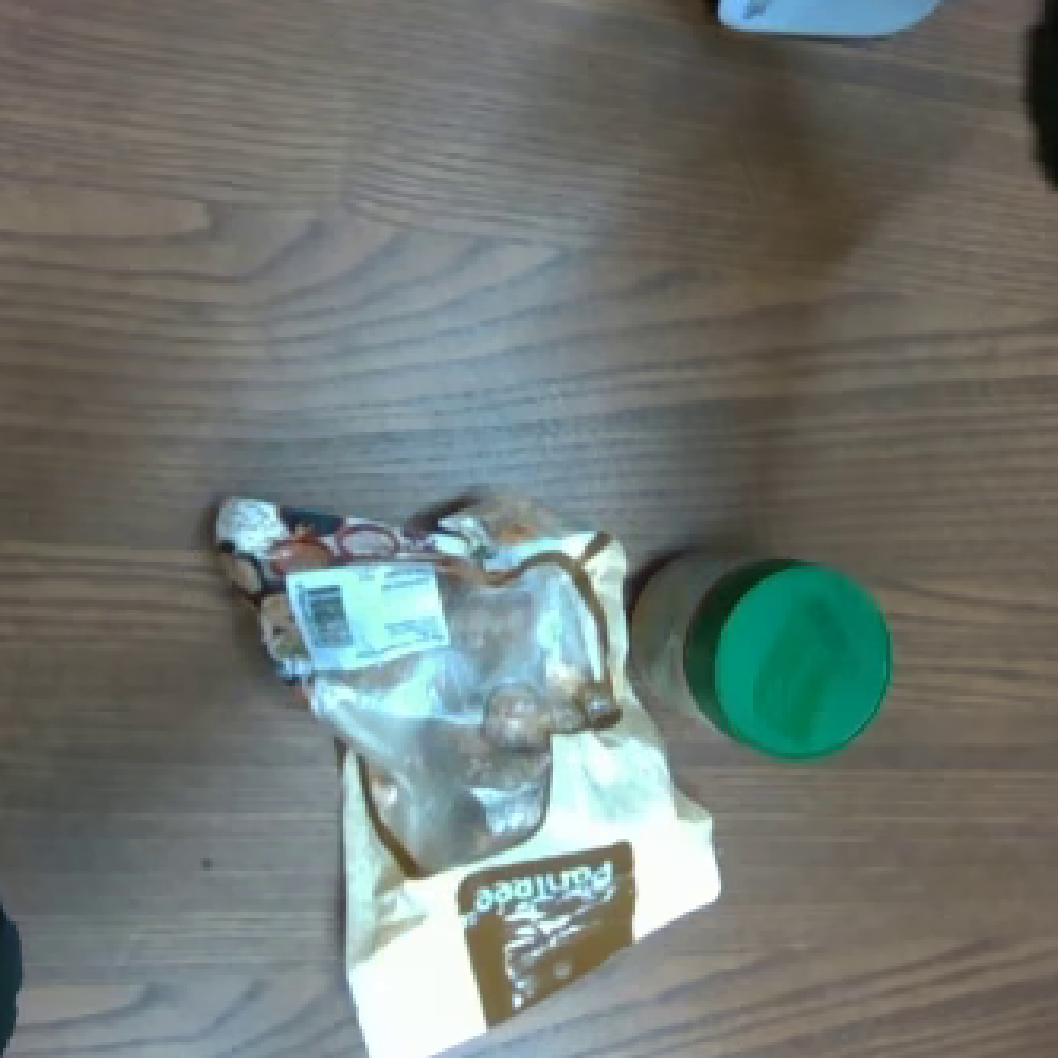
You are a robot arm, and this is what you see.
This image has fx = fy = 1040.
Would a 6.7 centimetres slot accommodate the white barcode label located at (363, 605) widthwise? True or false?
true
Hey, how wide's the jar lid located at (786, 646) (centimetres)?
roughly 7.0 centimetres
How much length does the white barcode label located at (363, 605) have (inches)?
roughly 1.9 inches
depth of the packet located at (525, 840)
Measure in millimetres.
roughly 370 millimetres
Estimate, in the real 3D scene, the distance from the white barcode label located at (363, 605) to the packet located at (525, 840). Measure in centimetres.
roughly 10.3 centimetres
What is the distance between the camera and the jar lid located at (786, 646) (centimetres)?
roughly 34.2 centimetres
